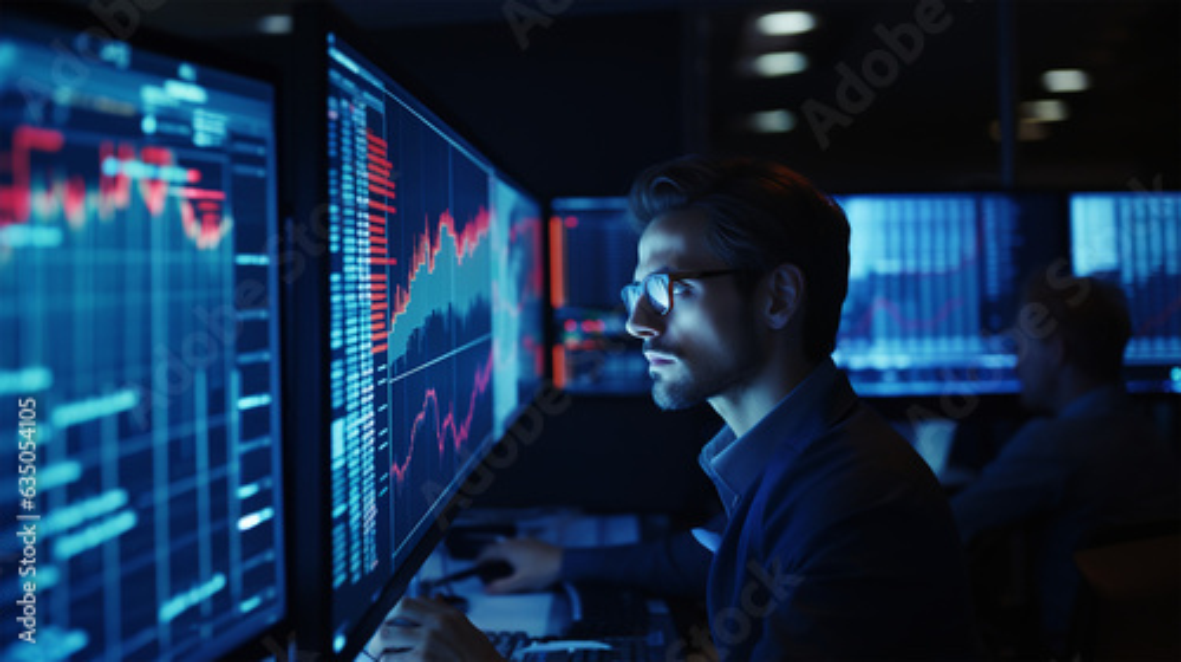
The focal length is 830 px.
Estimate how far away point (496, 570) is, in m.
1.78
